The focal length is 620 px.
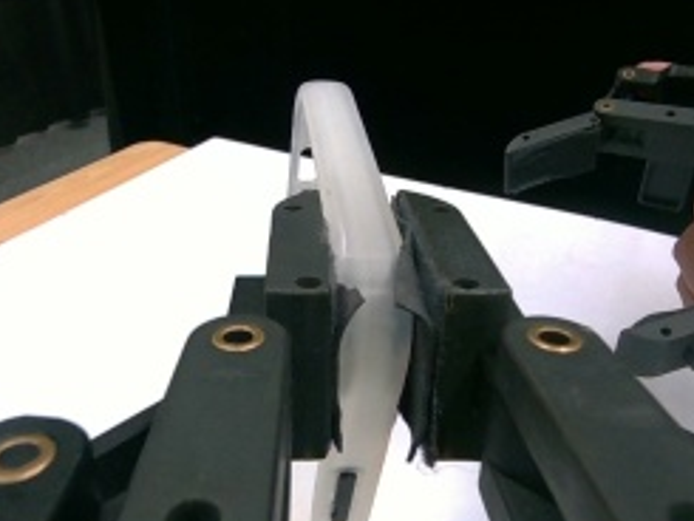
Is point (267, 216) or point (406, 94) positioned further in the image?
point (406, 94)

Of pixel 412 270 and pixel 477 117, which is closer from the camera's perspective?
pixel 412 270

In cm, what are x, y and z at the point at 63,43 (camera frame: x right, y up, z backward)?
(-107.3, 82.0, -228.2)

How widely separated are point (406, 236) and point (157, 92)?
145.6cm

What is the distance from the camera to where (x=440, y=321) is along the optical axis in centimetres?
8.4

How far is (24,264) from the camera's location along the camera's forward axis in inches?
16.59

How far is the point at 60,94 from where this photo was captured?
7.678 feet

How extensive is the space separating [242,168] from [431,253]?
0.500m

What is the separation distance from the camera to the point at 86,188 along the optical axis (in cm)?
56.7

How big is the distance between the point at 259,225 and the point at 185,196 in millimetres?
83

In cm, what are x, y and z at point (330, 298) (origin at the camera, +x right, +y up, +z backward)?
(-0.2, -0.5, -8.4)

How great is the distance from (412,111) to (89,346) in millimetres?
852

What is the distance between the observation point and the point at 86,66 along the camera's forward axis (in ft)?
7.869

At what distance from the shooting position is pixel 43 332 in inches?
14.09

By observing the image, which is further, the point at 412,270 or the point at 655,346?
the point at 655,346

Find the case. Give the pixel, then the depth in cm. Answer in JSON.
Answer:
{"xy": [338, 185], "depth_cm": 12.5}

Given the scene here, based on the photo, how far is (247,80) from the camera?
1.338 m

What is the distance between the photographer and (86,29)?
234.6cm
